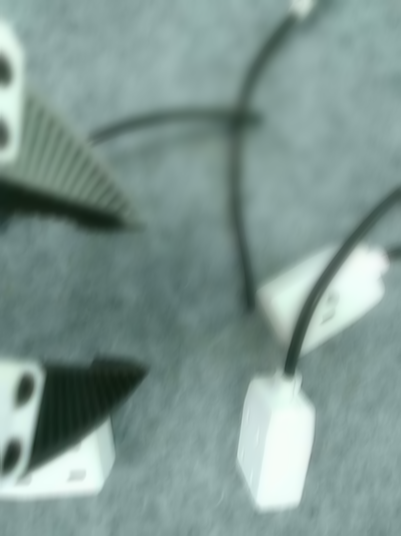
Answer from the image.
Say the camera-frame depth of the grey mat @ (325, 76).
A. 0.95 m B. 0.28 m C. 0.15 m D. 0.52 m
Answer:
C
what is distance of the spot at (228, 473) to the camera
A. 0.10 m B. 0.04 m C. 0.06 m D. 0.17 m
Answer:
D
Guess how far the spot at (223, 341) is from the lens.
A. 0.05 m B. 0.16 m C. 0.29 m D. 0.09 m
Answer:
B
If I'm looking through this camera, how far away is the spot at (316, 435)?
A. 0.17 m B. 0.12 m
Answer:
A
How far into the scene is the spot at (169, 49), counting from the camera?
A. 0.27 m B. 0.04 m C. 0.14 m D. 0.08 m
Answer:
C
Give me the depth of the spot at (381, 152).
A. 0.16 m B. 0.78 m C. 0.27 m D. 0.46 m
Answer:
A
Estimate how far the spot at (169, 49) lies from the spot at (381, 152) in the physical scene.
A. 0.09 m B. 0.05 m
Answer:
A
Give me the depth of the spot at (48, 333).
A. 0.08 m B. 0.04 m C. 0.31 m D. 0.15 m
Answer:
D
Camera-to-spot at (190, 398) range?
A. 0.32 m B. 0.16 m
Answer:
B
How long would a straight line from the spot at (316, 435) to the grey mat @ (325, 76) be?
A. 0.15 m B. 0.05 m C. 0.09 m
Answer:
A
